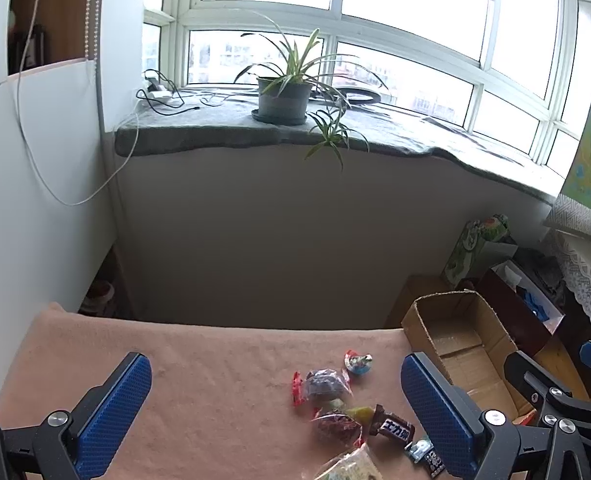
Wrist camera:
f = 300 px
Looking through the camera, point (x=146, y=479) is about 23 centimetres away.
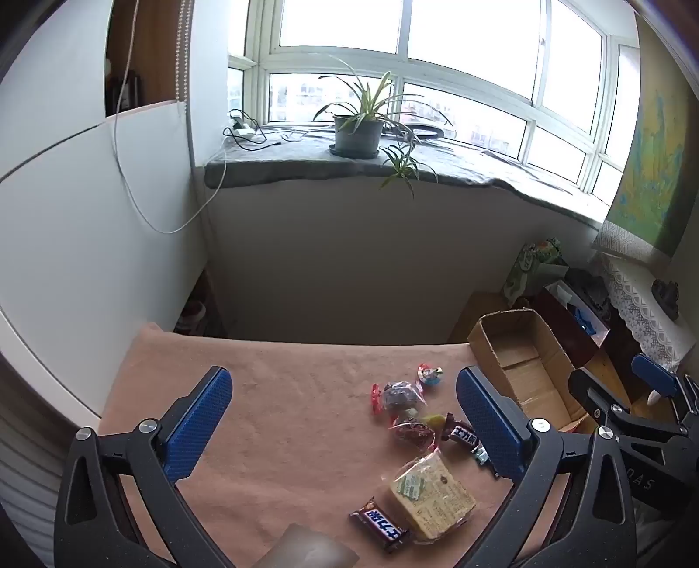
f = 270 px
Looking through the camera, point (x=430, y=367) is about 42 centimetres away.
